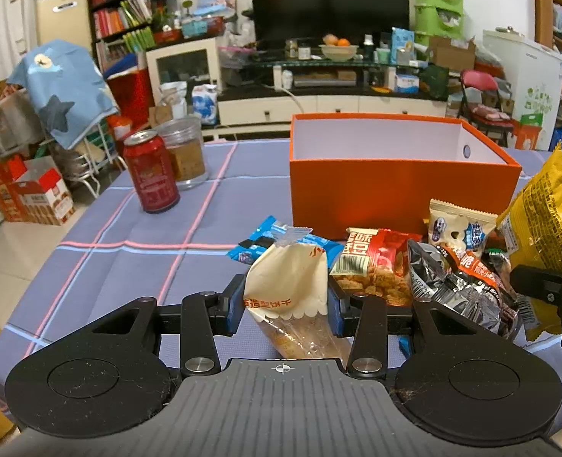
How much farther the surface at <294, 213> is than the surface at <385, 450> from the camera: 26.9 cm.
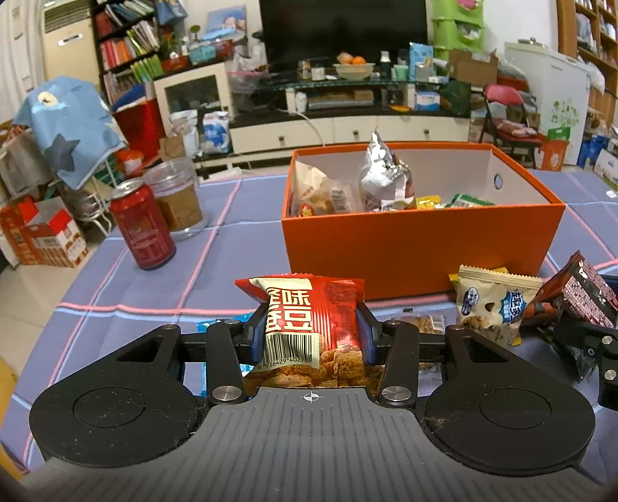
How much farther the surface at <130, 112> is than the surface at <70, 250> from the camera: 35.8 cm.
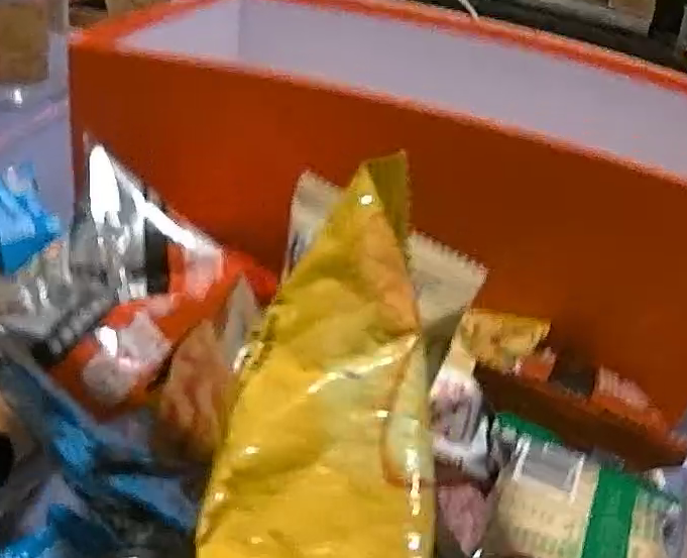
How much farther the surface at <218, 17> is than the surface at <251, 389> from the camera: 29.6 cm.
